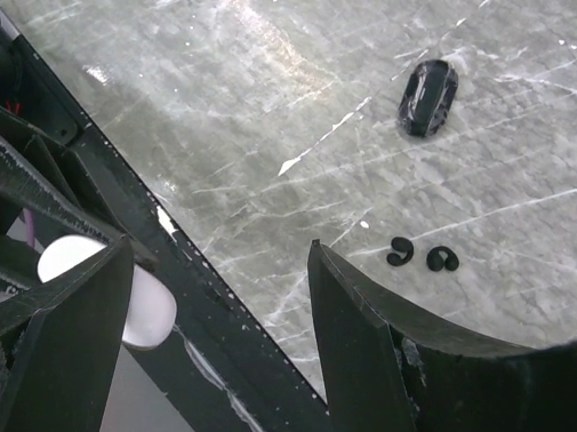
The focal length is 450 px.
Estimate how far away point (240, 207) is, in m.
0.422
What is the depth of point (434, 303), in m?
0.403
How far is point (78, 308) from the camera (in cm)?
10.1
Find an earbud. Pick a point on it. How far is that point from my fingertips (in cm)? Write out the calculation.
Where the fingertips would meet: pixel (217, 252), depth ≈ 14.9 cm
Earbud: pixel (401, 245), depth ≈ 39.8 cm
Ahead = object depth - fingertip depth = 39.8 - 14.9 = 24.9 cm
Right of the fingertips ≈ 15.5 cm
Down from the fingertips ≈ 2.5 cm
Total distance = √(ahead² + right² + down²) = √(24.9² + 15.5² + 2.5²) = 29.4 cm
